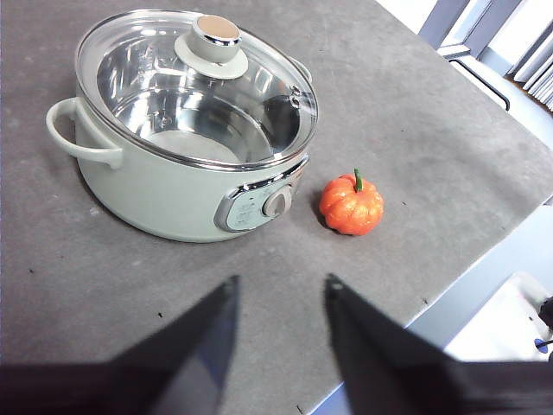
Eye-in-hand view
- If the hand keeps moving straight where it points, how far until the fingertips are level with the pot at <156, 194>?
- 22.4 cm
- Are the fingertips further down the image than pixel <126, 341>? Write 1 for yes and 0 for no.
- 0
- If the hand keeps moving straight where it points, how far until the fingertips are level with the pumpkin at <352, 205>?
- 33.8 cm
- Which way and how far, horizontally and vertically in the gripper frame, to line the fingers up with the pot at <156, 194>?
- left by 11.5 cm and down by 4.3 cm
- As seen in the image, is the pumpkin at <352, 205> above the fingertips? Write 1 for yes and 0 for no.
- 1
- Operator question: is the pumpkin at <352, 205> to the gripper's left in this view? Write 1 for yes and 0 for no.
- 0
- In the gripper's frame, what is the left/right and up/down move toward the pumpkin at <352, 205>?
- right by 8.5 cm and down by 9.4 cm
